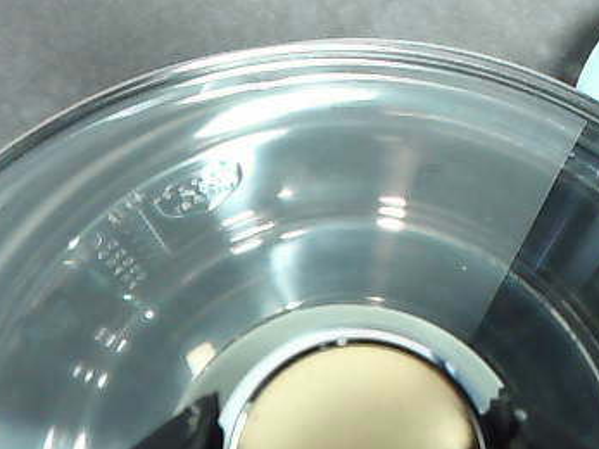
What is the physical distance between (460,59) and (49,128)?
94 mm

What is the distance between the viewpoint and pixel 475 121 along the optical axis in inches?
7.25

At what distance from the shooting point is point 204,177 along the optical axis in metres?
0.189

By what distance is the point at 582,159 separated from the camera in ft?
0.598

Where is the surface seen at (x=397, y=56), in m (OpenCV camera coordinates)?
(0.023, -0.039, 0.181)

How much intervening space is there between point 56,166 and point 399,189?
79 millimetres

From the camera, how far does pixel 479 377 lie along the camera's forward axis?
118mm

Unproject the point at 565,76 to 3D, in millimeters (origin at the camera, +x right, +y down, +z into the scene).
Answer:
(125, -70, 365)

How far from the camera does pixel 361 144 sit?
188mm

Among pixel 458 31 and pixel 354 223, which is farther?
pixel 458 31

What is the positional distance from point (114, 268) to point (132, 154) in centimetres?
2.8

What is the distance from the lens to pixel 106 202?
18.5cm

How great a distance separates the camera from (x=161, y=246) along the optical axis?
192 mm

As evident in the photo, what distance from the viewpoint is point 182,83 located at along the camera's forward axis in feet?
0.600

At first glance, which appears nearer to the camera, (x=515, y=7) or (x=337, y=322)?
(x=337, y=322)

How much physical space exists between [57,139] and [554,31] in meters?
0.270

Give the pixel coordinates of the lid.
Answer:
[137,330]

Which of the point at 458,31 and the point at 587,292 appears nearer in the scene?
the point at 587,292
